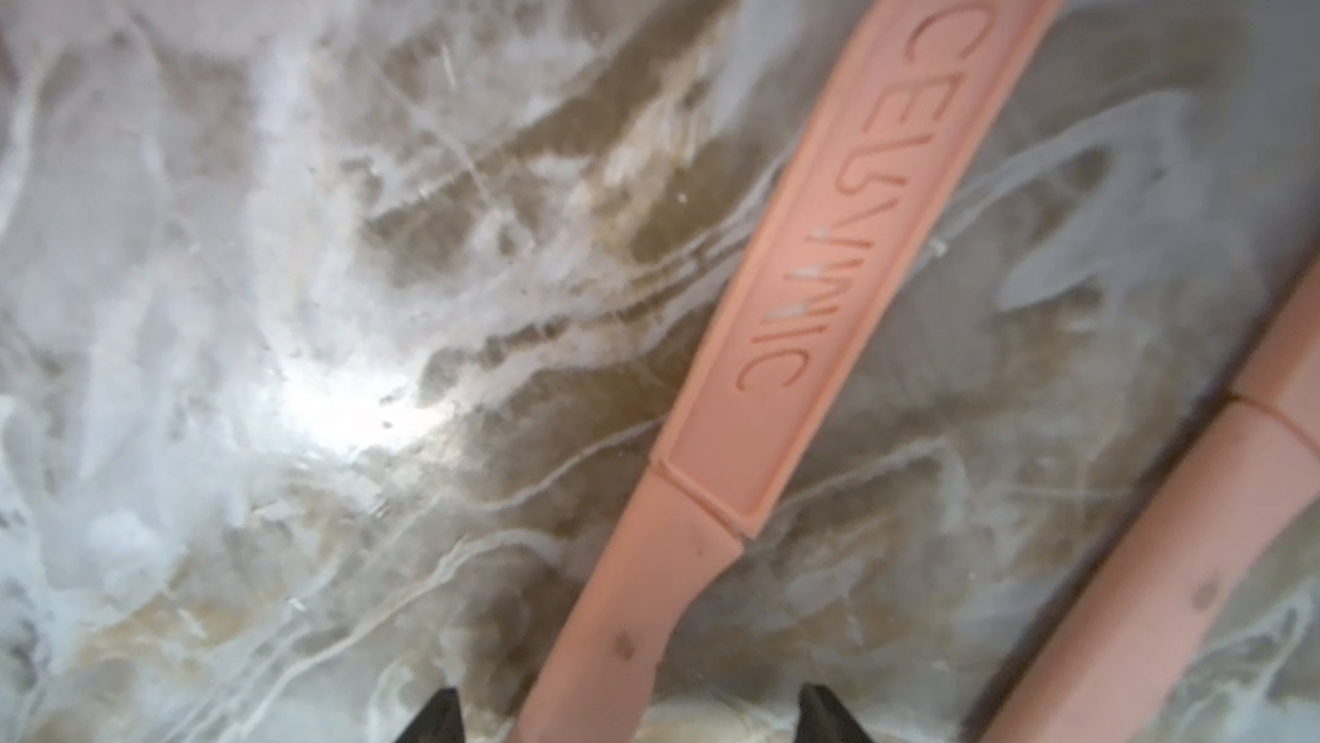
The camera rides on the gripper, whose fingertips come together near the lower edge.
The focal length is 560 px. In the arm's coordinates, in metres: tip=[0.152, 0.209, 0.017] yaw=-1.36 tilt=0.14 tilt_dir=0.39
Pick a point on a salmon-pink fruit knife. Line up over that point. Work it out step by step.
Salmon-pink fruit knife: at (941, 46)
Going straight down, the gripper lands at: (638, 718)
Gap right in the image ≈ 0.033 m
Gap up in the image ≈ 0.093 m
Image right, in the arm's axes = (cos(yaw), sin(yaw)) = (cos(-1.36), sin(-1.36)) = (0.209, -0.978)
Image up, in the arm's axes = (-sin(yaw), cos(yaw)) = (0.978, 0.209)
Move = gap right × image right + gap up × image up = 0.033 × (0.209, -0.978) + 0.093 × (0.978, 0.209) = (0.098, -0.013) m
Goal = tip + move = (0.152, 0.209) + (0.098, -0.013) = (0.250, 0.196) m
Distance to move = √(0.098² + (-0.013)²) = 0.099 m
Lined up before the move (within 0.02 m)? 0.099 ≥ 0.02, so no
